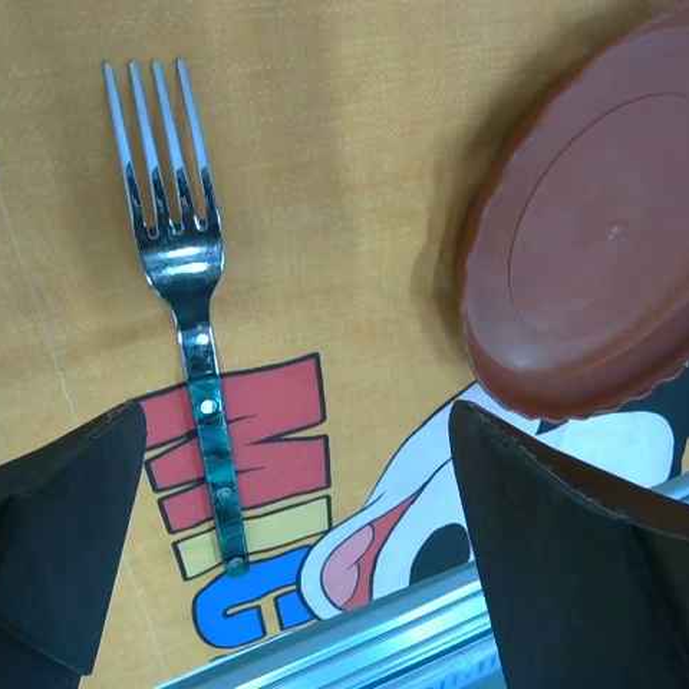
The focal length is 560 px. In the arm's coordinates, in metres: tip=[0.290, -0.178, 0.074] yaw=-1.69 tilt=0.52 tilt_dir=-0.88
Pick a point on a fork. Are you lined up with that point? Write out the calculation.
Fork: at (191, 332)
Where the gripper would land: (237, 328)
Gap right in the picture ≈ -0.017 m
Gap up in the picture ≈ 0.004 m
Picture right, in the arm's axes = (cos(yaw), sin(yaw)) = (cos(-1.69), sin(-1.69)) = (-0.119, -0.993)
Picture up, in the arm's axes = (-sin(yaw), cos(yaw)) = (0.993, -0.119)
Move = gap right × picture right + gap up × picture up = -0.017 × (-0.119, -0.993) + 0.004 × (0.993, -0.119) = (0.006, 0.016) m
New position = tip + move = (0.290, -0.178) + (0.006, 0.016) = (0.296, -0.162) m
Length of the move = √(0.006² + 0.016²) = 0.017 m
Lined up (within 0.02 m)? 0.017 < 0.02, so yes
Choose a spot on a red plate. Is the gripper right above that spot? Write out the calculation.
Red plate: at (607, 238)
Where the gripper would land: (237, 328)
Gap right in the picture ≈ 0.163 m
Gap up in the picture ≈ 0.012 m
Picture right, in the arm's axes = (cos(yaw), sin(yaw)) = (cos(-1.69), sin(-1.69)) = (-0.119, -0.993)
Picture up, in the arm's axes = (-sin(yaw), cos(yaw)) = (0.993, -0.119)
Move = gap right × picture right + gap up × picture up = 0.163 × (-0.119, -0.993) + 0.012 × (0.993, -0.119) = (-0.007, -0.163) m
New position = tip + move = (0.290, -0.178) + (-0.007, -0.163) = (0.283, -0.341) m
Length of the move = √((-0.007)² + (-0.163)²) = 0.163 m
Lined up (within 0.02 m)? 0.163 ≥ 0.02, so no
